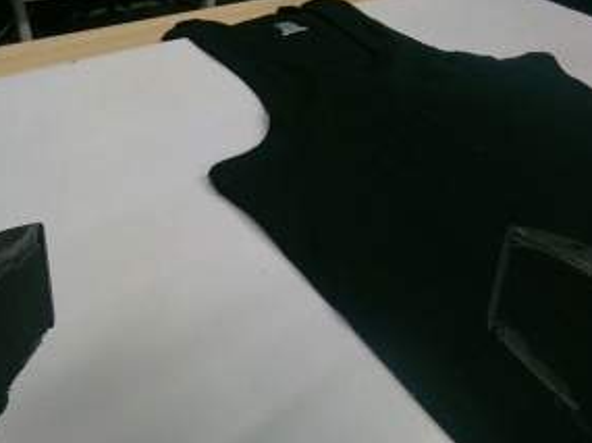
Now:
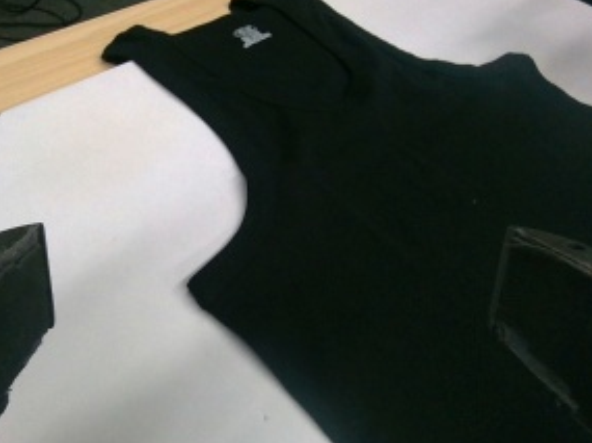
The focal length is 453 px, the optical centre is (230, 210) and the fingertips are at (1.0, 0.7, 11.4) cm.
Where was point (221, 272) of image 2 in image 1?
[237, 168]
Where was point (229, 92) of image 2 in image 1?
[265, 61]
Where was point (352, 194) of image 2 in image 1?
[363, 132]
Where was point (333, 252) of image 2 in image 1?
[340, 168]
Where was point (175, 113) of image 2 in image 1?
[217, 71]
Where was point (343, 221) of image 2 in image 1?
[353, 149]
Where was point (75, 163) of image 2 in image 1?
[129, 95]
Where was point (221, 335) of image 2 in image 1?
[232, 212]
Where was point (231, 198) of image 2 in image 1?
[255, 126]
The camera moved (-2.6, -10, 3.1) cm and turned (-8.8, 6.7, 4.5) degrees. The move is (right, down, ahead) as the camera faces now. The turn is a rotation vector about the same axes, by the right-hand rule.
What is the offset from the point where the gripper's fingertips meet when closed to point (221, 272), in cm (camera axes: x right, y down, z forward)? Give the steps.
In image 1: (237, 168)
Lens distortion: small
With the camera's turn undone = (237, 168) rotated by (8.8, -6.7, -4.5) degrees = (177, 97)
Shift in y = 97 - 272 = -175 px
Pixels from centre = 97 - 210 = -113 px
Depth = (focal length * move down - pixels from centre * move ahead) / shift = (453 * (-10) - (-113) * 3.1) / (-175) = (-4530 - (-350.3)) / (-175) = -4179.7 / (-175) = 23.9 cm
Right of the camera = (x - centre x) * depth / focal length = (221 - 230) * 23.9 / 453 = -0.5 cm
Down from the camera = (y - centre y) * depth / focal length = (272 - 210) * 23.9 / 453 = 3.3 cm
From the fingertips = (right, down, depth) - fingertips = (-0.5, 3.3, 23.9) - (1.0, 0.7, 11.4) = (-1.5, 2.6, 12.5) cm
If I closed now, would that point be between the fingertips? no
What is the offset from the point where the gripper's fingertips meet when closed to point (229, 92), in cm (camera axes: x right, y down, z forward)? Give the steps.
In image 1: (265, 61)
Lens distortion: small
With the camera's turn undone = (265, 61) rotated by (8.8, -6.7, -4.5) degrees = (197, -21)
Shift in y = -21 - 92 = -113 px
Pixels from centre = -21 - 210 = -231 px
Depth = (focal length * move down - pixels from centre * move ahead) / shift = (453 * (-10) - (-231) * 3.1) / (-113) = (-4530 - (-716.1)) / (-113) = -3813.9 / (-113) = 33.8 cm
Right of the camera = (x - centre x) * depth / focal length = (229 - 230) * 33.8 / 453 = -0.1 cm
Down from the camera = (y - centre y) * depth / focal length = (92 - 210) * 33.8 / 453 = -8.8 cm
From the fingertips = (right, down, depth) - fingertips = (-0.1, -8.8, 33.8) - (1.0, 0.7, 11.4) = (-1.1, -9.5, 22.4) cm
If I closed now, would that point be between the fingertips? no
